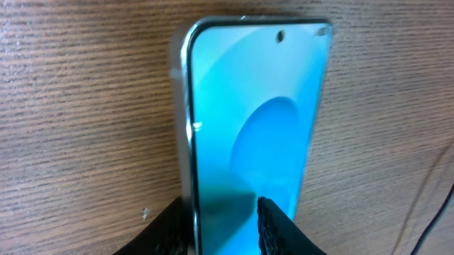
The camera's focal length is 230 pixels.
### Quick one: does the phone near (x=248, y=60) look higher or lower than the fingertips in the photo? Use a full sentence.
The phone near (x=248, y=60) is higher in the photo.

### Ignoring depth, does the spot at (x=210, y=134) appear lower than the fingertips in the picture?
No.

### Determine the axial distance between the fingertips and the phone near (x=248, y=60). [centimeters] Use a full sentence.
In the gripper's forward direction, the gap from the tips to the phone near (x=248, y=60) measures 0.6 cm.

